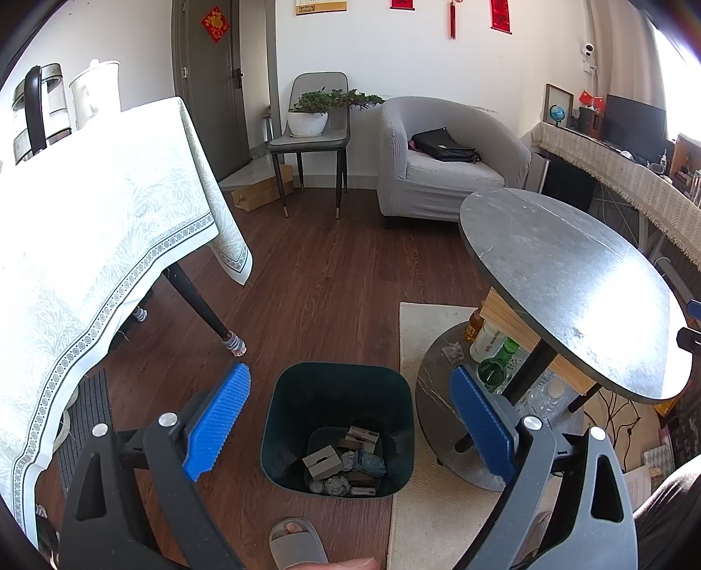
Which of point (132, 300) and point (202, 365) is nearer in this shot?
point (132, 300)

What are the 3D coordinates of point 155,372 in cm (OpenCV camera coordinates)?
(-65.3, 27.7, 71.0)

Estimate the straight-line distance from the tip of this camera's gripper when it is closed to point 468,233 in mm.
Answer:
249

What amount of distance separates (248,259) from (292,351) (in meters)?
0.345

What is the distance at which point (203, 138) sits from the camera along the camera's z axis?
1781 mm

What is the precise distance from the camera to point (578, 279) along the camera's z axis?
0.237 meters

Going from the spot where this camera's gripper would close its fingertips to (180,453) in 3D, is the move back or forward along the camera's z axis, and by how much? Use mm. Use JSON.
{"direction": "back", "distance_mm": 70}

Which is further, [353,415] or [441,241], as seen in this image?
[441,241]

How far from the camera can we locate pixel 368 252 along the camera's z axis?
1.187 meters

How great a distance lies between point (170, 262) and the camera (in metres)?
0.399

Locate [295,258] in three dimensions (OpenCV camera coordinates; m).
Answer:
(-0.231, -0.143, 1.163)

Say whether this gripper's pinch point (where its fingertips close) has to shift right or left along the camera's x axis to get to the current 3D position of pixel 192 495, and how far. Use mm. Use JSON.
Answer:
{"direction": "left", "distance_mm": 37}

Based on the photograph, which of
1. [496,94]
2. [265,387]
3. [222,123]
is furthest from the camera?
[222,123]

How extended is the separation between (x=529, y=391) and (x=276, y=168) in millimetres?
1435

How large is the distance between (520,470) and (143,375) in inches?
40.15

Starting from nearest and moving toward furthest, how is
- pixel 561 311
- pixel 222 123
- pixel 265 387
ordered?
pixel 561 311 < pixel 265 387 < pixel 222 123

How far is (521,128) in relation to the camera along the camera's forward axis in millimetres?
1266

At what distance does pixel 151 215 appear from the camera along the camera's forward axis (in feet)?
1.102

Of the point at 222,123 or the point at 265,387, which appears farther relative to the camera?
the point at 222,123

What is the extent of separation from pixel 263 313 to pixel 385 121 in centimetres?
91.2

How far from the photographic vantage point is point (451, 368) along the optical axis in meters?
0.592

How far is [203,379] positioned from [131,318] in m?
0.503

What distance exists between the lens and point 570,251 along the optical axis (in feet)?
0.932

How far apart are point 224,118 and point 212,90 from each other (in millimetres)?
335

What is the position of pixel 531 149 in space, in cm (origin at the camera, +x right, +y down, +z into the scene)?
(125.3, -96.1, 133.3)

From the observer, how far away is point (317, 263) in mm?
1130

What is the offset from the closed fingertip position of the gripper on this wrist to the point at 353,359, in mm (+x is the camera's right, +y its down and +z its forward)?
(17, 167, 647)
